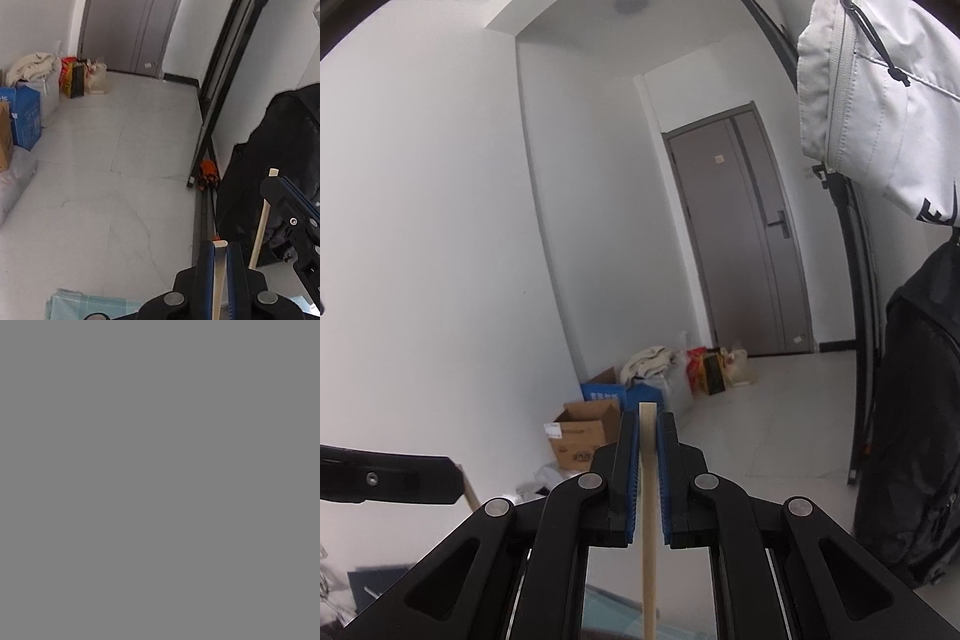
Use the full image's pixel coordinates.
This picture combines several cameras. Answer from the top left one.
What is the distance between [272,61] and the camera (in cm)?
82.0

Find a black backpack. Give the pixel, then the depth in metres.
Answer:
(299, 163), 0.377 metres

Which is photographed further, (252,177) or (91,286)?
(91,286)

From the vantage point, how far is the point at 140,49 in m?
2.173

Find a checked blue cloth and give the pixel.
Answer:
(76, 313)

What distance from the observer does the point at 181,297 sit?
7.2 cm

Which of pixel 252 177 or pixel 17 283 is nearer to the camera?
pixel 252 177

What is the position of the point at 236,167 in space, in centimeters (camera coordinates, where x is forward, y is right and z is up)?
(59.9, 18.8, -1.8)

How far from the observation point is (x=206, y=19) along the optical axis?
193.9 centimetres

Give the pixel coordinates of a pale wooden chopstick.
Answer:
[217, 293]

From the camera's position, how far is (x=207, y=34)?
2.025m

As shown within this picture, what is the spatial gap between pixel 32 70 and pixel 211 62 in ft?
4.901

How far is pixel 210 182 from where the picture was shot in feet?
3.723

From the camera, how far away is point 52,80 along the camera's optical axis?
4.132 feet

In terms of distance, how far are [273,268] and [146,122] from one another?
121.2 centimetres

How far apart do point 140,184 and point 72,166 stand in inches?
13.63

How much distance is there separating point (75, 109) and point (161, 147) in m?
0.661

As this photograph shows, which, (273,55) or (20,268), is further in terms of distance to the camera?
(273,55)

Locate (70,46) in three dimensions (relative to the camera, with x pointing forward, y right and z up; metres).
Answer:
(2.084, -0.886, 1.060)

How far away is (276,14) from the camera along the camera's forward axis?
829mm
